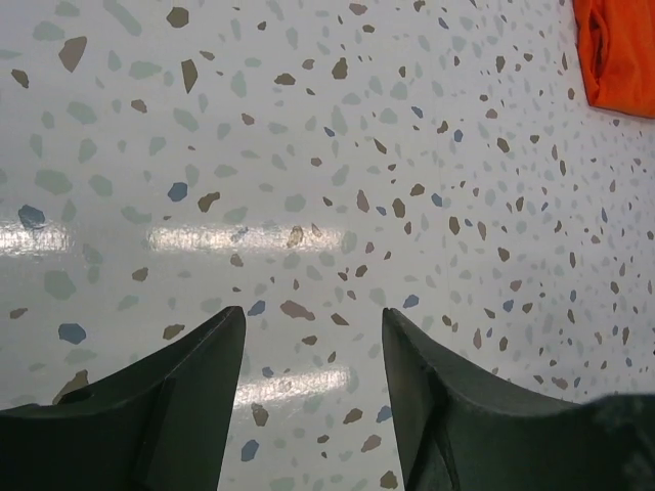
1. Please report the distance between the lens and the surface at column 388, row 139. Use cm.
Maybe 38.2 centimetres.
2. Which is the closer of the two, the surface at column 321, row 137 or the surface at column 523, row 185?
That's the surface at column 321, row 137.
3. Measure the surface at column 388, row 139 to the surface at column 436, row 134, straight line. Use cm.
Around 6.4 centimetres, point to point.
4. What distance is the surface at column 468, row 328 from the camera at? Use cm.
Depth: 40.5 centimetres.
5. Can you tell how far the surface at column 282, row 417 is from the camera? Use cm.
I'd estimate 30.6 centimetres.
